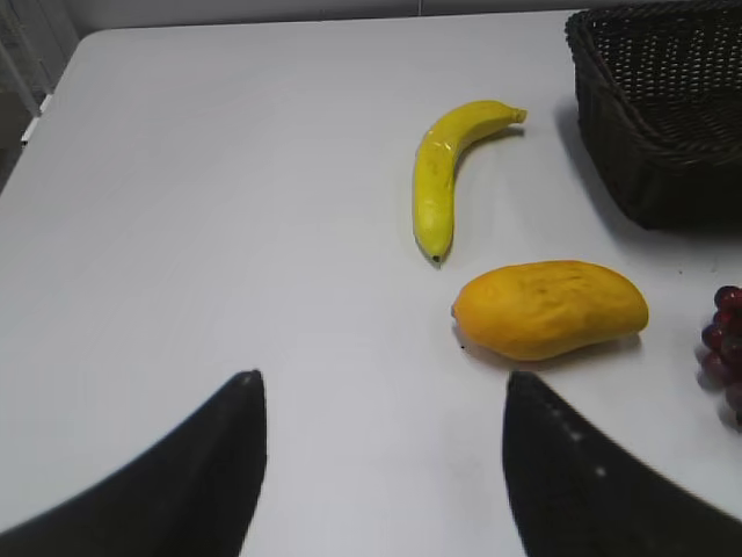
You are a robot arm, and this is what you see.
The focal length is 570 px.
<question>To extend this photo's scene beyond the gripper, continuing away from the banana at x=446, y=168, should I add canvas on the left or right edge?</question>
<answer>left</answer>
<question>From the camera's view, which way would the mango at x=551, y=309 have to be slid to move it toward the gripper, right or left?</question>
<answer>left</answer>
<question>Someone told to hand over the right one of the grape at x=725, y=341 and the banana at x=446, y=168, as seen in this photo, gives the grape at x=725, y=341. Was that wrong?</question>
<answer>no</answer>
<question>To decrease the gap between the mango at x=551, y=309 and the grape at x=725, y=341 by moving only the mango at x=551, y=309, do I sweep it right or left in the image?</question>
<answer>right</answer>
